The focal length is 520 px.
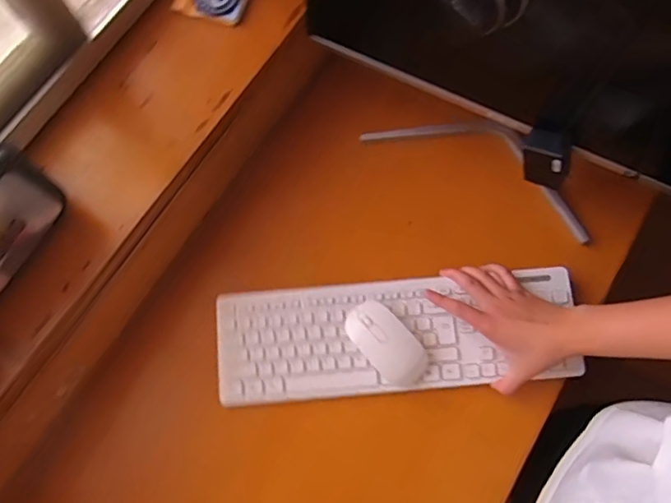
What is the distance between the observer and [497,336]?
58.3 cm

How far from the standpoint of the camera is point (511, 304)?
59.4 cm

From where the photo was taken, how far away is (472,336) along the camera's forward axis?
62.5 centimetres

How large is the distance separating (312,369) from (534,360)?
0.253 m

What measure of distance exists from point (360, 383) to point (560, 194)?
0.347 meters

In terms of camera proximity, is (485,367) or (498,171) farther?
(498,171)

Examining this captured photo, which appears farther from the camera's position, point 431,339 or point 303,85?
point 303,85

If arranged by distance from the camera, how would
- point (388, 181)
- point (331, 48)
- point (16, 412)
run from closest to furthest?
point (16, 412)
point (331, 48)
point (388, 181)

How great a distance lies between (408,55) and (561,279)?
13.97 inches

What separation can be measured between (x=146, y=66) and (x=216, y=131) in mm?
116

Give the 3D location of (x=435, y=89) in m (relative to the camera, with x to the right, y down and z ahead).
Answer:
(0.124, -0.200, 0.645)

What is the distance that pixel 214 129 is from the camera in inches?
24.87

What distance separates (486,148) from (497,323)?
0.859ft

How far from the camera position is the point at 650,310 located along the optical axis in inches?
19.34

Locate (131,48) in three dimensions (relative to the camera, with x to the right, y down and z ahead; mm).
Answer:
(-250, -250, 641)

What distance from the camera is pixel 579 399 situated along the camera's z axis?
31.10 inches

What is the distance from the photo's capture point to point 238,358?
0.633m

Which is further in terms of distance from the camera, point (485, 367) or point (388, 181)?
point (388, 181)

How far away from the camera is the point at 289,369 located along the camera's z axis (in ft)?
2.048

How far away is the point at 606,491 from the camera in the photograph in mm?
444

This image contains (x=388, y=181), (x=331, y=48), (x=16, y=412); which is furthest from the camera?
(x=388, y=181)

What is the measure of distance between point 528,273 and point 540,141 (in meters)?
0.159

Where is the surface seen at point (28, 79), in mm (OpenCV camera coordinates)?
(-340, -191, 576)
